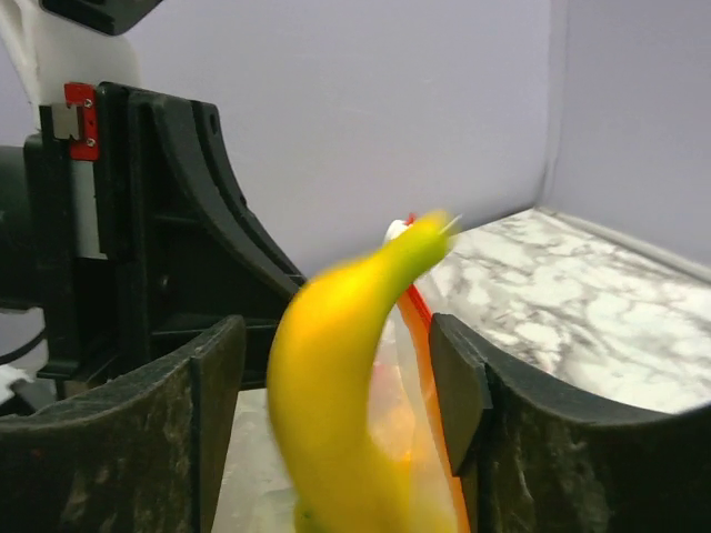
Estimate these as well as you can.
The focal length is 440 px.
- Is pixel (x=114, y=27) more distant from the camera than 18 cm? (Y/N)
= N
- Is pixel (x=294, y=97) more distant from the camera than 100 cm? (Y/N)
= N
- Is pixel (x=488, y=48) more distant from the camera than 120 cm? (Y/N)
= N
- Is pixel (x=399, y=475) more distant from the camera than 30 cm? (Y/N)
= N
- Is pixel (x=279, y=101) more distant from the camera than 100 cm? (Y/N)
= N
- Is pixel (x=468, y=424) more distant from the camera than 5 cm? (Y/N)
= Y
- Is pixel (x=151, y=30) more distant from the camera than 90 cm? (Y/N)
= N
